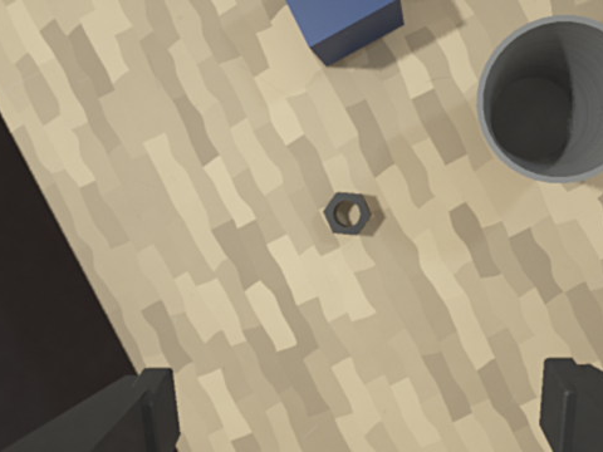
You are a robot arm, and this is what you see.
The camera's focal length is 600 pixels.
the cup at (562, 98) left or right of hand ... right
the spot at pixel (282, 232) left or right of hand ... left
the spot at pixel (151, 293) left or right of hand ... left
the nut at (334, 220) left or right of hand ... left
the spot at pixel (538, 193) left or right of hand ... right
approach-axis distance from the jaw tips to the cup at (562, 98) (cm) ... 24
